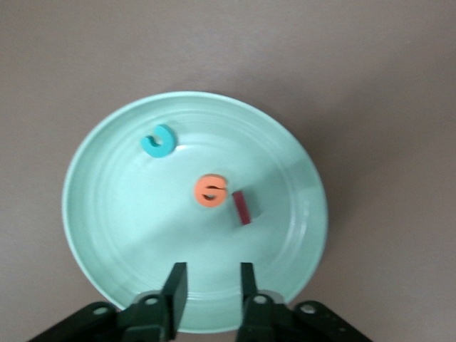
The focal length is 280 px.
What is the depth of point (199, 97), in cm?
18.1
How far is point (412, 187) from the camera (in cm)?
21.9
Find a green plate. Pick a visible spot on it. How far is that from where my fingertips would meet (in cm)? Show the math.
Where the fingertips would meet: pixel (212, 278), depth ≈ 16.4 cm
Green plate: pixel (107, 249), depth ≈ 22.6 cm
Forward = object depth − fingertip depth = 22.6 − 16.4 = 6.2 cm
Right of the fingertips ≈ -9.0 cm
Down from the fingertips ≈ 0.0 cm
Distance = √(forward² + right² + down²) = √(6.2² + (-9.0)² + 0.0²) = 10.9 cm
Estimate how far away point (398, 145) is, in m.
0.211
